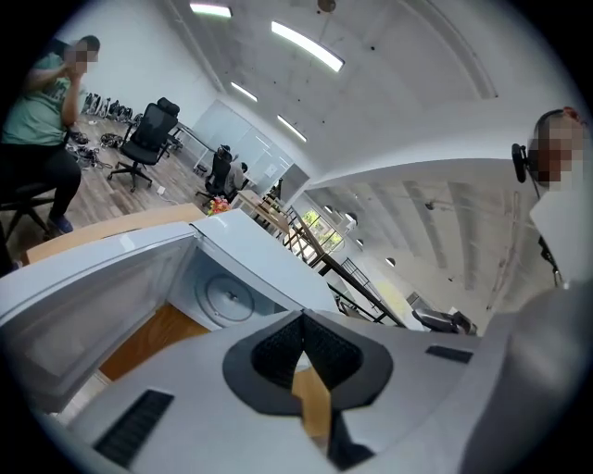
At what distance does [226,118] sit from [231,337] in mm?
5963

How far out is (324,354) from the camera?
76 millimetres

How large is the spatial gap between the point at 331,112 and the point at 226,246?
13.715 ft

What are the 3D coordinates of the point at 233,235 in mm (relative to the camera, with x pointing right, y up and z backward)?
(-143, 9, -295)

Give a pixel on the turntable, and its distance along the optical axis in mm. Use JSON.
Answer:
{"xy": [227, 299], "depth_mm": 394}

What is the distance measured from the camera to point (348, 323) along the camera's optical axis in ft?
0.256

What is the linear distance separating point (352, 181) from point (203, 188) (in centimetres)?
324.3

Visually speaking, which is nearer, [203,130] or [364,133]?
[364,133]

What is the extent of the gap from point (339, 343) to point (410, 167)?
153.5cm

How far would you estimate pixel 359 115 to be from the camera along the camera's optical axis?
2243mm

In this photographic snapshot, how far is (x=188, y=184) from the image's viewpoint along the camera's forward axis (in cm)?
240.7

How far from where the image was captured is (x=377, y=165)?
1.542 m

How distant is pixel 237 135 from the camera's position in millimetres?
3893

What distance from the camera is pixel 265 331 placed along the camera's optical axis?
0.234ft

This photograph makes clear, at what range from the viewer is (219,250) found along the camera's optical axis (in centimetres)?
23.2

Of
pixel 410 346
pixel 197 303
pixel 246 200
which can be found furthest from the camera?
pixel 246 200

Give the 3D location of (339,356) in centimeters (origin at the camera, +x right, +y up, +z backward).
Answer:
(2.3, -6.7, -6.5)

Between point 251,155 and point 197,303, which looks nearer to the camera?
point 197,303
